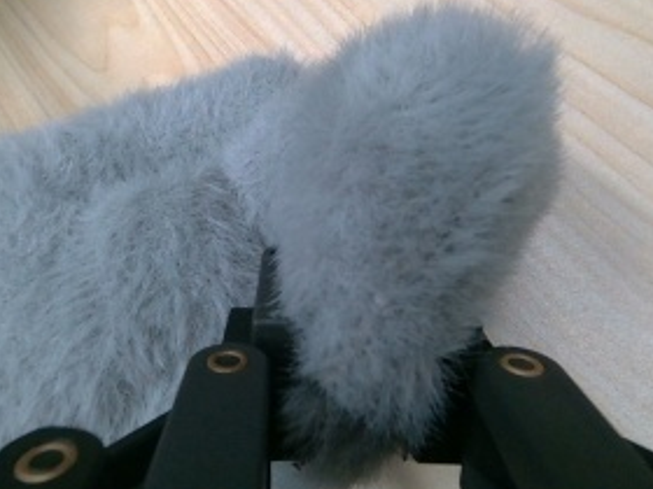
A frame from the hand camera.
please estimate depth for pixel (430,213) ~7.3 centimeters
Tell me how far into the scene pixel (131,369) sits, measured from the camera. ~12.0 centimeters
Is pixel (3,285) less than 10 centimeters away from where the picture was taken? no
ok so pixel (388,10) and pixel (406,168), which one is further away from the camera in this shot pixel (388,10)
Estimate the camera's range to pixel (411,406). ~7.4 centimeters
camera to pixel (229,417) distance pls ~6.0 centimeters
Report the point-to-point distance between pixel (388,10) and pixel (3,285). ~15.3 centimeters
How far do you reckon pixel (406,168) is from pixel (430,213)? ~0.7 centimeters
